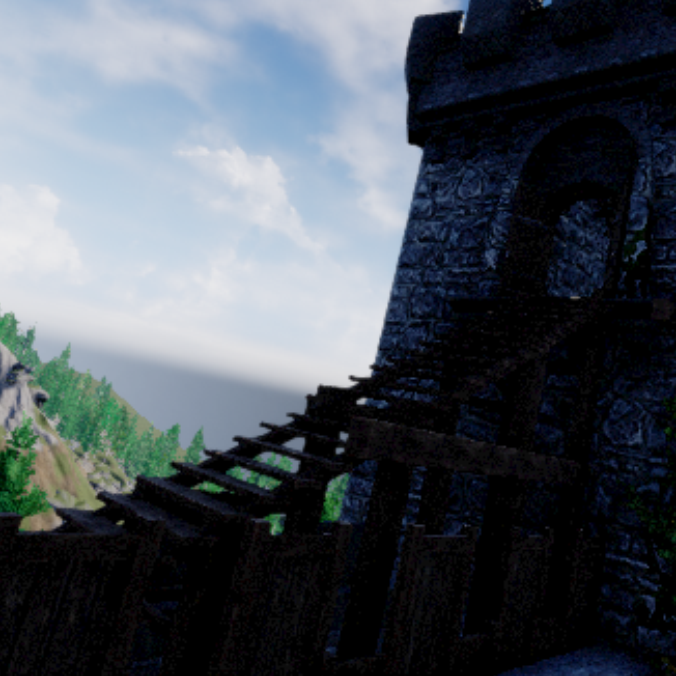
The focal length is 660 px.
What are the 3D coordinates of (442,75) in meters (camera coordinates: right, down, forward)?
(2.74, -6.74, 16.03)

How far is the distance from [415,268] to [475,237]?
1852mm

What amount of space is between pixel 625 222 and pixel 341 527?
8.43 meters

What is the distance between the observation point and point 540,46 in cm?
1370

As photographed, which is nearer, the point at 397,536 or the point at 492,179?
the point at 397,536

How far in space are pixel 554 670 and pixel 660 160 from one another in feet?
28.4

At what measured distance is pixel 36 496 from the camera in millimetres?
19012

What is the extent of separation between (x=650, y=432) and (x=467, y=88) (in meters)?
9.22

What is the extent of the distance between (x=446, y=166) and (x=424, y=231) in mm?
1710

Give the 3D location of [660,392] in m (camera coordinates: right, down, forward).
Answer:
(5.46, 0.89, 10.47)

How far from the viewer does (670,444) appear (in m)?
10.2

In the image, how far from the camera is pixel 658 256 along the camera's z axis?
36.0 ft

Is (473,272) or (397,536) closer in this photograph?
(397,536)

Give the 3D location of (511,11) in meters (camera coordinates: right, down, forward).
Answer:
(4.02, -7.57, 14.08)

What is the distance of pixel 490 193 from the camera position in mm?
14477

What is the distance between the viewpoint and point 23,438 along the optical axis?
19.3 metres

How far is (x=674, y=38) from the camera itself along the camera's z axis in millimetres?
11098

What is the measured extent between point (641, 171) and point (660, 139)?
29.4 inches

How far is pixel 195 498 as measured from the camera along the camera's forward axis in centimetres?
689

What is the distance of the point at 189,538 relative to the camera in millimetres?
6131
